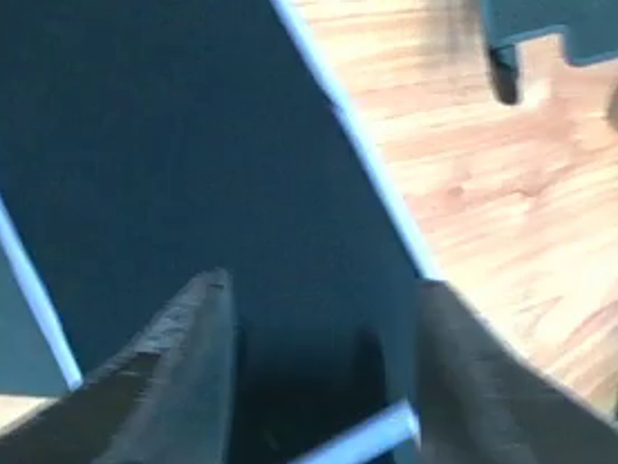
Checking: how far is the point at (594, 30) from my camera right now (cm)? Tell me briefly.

The estimated depth of the point at (594, 30) from the camera is 35 cm.

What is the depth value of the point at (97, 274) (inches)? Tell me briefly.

Along the camera's viewing axis, the point at (97, 274) is 8 in out.

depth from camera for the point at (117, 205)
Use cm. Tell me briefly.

Relative to the camera, the point at (117, 205) sits at a depth of 20 cm.

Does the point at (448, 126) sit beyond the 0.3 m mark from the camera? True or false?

true

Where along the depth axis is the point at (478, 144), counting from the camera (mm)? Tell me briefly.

The z-distance from the camera to the point at (478, 144) is 400 mm.

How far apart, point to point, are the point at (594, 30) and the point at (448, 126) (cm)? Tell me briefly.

The estimated distance from the point at (448, 126) to the point at (594, 30) is 7 cm.

